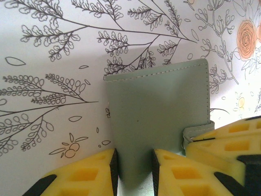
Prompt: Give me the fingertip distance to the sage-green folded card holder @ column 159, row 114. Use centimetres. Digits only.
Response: 2.9

